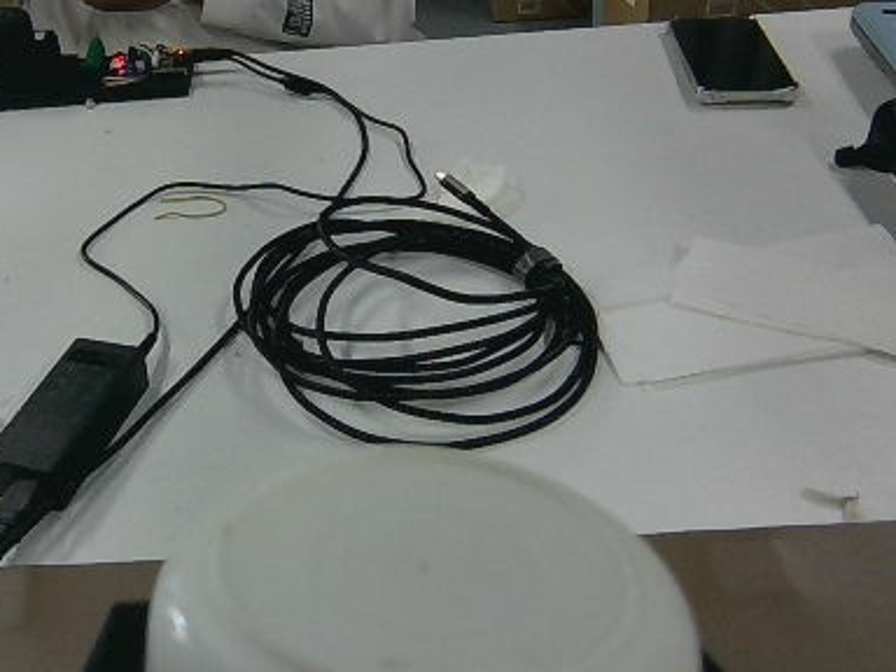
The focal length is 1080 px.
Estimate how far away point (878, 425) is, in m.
0.568
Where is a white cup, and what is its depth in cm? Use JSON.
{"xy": [411, 633], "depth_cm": 10.9}
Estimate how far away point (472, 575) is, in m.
0.116
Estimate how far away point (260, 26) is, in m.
1.231
